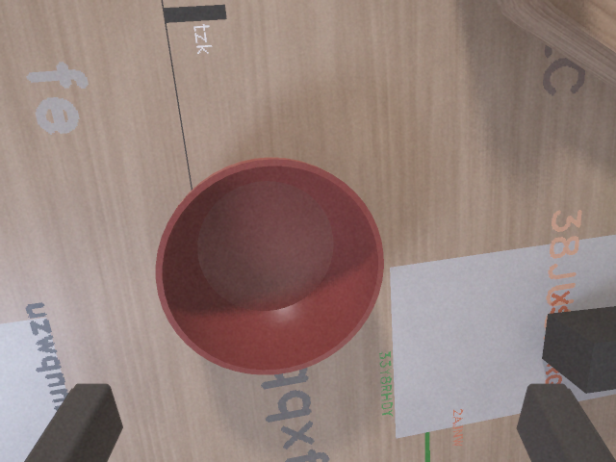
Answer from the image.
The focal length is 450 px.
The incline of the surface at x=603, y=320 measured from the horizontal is 90 deg.
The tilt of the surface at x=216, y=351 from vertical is 2 deg.
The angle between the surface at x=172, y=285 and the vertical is 9 deg.
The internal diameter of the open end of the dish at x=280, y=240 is 4 in.
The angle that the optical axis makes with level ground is 72 deg.
